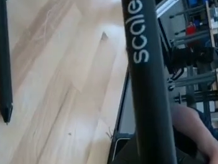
For the arm to point straight at the slim black pen at pixel column 2, row 55, its up/down shift in the gripper's own frame is 3.6 cm up.
For the fingertips to be even with the slim black pen at pixel column 2, row 55, the arm must advance 6.1 cm.
Relative to the gripper, the slim black pen at pixel column 2, row 55 is on the left.
